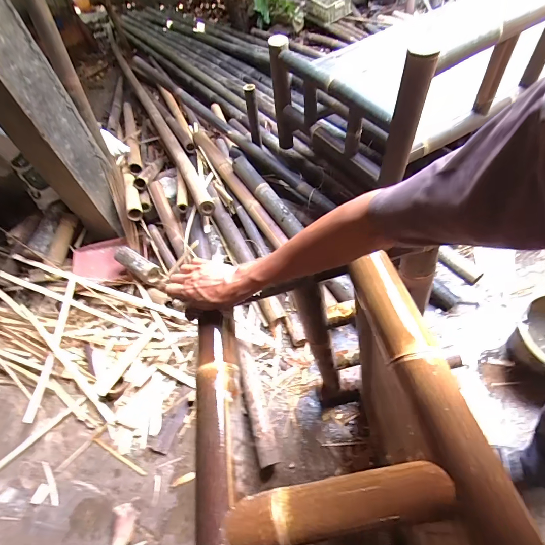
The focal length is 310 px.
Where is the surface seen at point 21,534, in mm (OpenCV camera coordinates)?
(-790, 823, 1003)

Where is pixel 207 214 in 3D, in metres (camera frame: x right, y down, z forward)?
(-0.305, -0.270, 1.466)

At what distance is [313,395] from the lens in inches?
44.69

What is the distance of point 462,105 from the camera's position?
1026 mm

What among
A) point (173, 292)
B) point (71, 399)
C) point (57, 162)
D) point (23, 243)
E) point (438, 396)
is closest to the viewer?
point (438, 396)

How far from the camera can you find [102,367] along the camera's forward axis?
4.242 ft

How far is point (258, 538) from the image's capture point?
355 mm

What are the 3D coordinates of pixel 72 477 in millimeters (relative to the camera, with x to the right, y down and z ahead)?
(-681, 699, 1085)

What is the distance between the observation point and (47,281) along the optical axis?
151.2 cm

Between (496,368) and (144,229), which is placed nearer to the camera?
(496,368)

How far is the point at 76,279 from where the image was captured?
4.847 ft

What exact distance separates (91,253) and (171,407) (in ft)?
3.02

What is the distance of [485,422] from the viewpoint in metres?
1.04

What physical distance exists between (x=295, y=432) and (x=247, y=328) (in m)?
0.42

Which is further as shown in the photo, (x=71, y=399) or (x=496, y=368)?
(x=71, y=399)

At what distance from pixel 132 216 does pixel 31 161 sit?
0.48m

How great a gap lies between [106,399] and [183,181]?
1079 millimetres

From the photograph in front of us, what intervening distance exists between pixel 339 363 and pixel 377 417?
0.557ft

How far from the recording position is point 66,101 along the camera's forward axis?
1.32m

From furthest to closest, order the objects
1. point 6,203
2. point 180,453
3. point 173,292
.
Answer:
1. point 6,203
2. point 180,453
3. point 173,292

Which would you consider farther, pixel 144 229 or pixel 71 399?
pixel 144 229

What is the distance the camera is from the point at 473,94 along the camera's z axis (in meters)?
1.01

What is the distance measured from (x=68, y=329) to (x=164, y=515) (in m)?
0.85
